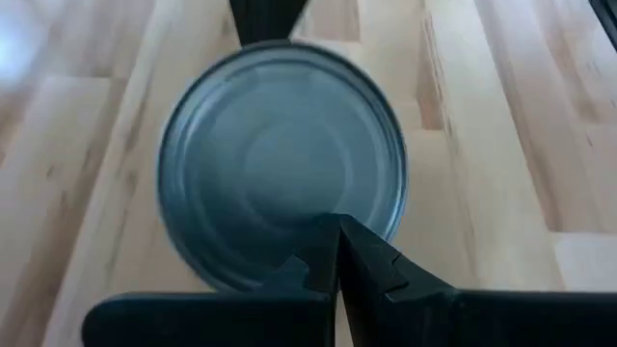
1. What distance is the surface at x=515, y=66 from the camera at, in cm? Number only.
17.4
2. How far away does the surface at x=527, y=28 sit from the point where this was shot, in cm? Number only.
18.7
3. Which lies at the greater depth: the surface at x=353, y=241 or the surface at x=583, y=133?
surface at x=583, y=133
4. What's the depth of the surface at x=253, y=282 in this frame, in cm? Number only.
10.4
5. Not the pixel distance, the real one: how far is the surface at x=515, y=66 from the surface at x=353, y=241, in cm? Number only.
16.0
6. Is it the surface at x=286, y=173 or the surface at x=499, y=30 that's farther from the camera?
surface at x=499, y=30
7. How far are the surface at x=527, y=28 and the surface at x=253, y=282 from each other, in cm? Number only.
21.3
